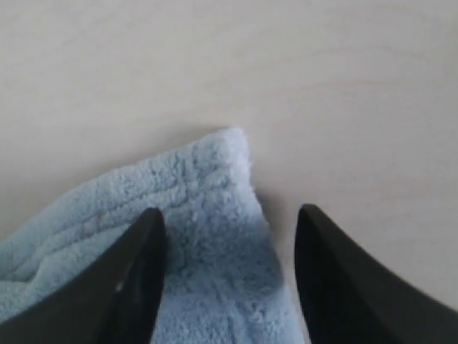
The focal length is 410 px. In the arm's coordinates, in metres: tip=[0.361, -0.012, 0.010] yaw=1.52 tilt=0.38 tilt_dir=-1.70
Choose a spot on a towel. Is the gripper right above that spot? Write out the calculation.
Towel: at (208, 195)
Spot straight below the gripper: (232, 233)
Gap right in the image ≈ -0.008 m
Gap up in the image ≈ 0.010 m
Image right, in the arm's axes = (cos(yaw), sin(yaw)) = (cos(1.52), sin(1.52)) = (0.051, 0.999)
Image up, in the arm's axes = (-sin(yaw), cos(yaw)) = (-0.999, 0.051)
Move = gap right × image right + gap up × image up = -0.008 × (0.051, 0.999) + 0.010 × (-0.999, 0.051) = (-0.010, -0.007) m
Target = tip + move = (0.361, -0.012) + (-0.010, -0.007) = (0.351, -0.019) m
Length of the move = √((-0.010)² + (-0.007)²) = 0.012 m
Lined up (within 0.02 m)? 0.012 < 0.02, so yes
